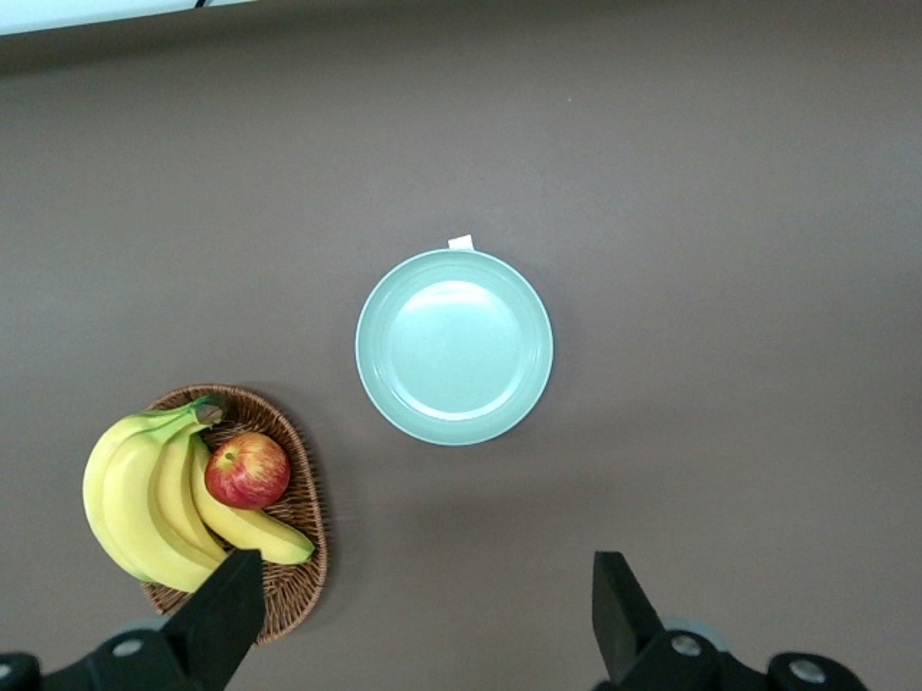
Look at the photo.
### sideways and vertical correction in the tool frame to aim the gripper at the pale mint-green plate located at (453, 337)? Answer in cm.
0.3cm left; 4.0cm up

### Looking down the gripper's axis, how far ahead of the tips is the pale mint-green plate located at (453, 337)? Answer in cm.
41.8cm

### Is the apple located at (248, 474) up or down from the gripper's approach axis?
down

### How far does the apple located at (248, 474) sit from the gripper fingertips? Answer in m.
0.419m

